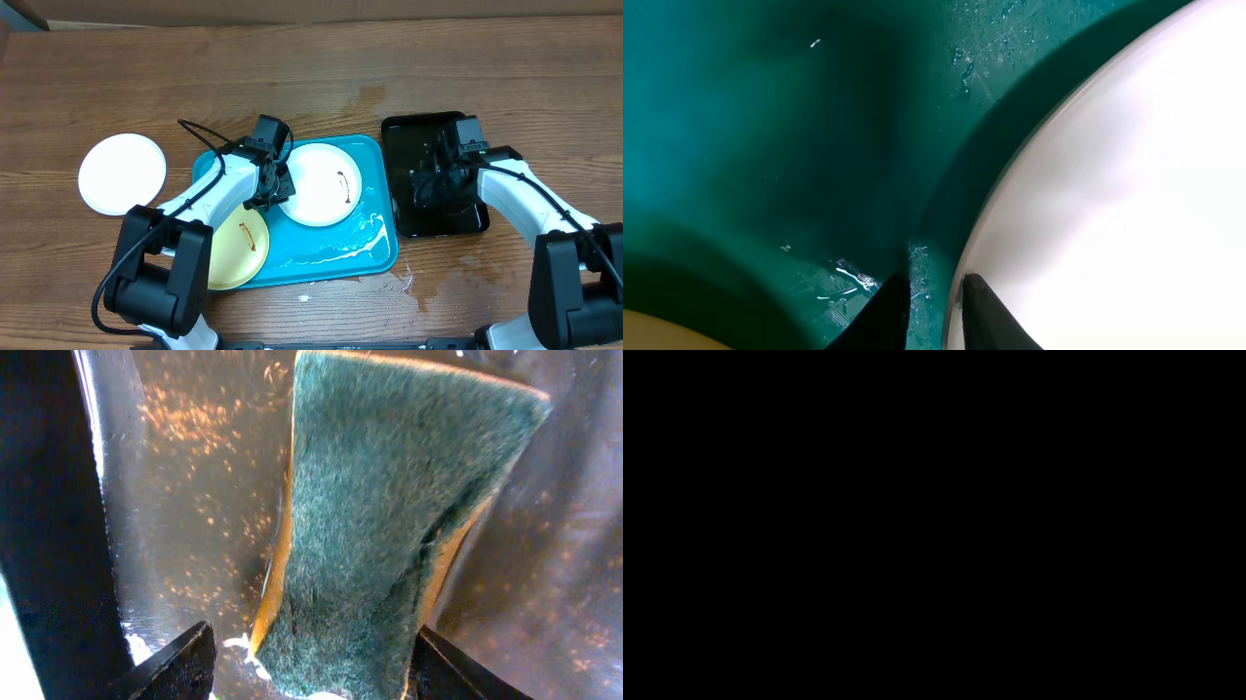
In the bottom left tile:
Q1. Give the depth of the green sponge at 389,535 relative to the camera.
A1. Roughly 0.091 metres.

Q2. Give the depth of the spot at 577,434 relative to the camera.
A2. Roughly 0.081 metres.

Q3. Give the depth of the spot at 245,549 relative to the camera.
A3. Roughly 0.108 metres.

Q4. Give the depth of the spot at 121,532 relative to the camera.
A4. Roughly 0.111 metres.

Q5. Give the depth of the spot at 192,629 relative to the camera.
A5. Roughly 0.084 metres.

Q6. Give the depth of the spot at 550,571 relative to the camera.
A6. Roughly 0.092 metres.

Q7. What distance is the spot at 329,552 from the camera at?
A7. The camera is 0.094 metres from the spot at 329,552.

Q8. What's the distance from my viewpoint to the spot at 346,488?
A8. About 0.088 metres from the camera.

